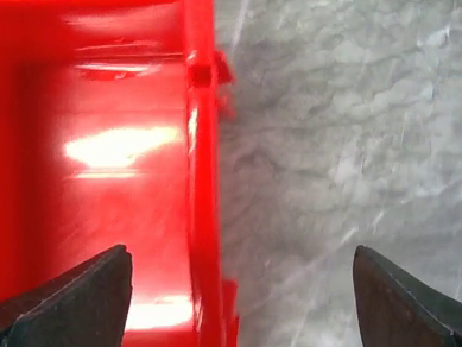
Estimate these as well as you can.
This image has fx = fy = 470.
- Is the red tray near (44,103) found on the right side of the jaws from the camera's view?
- no
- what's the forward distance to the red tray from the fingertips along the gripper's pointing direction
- 9.9 cm
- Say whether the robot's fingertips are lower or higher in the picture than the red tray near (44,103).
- lower
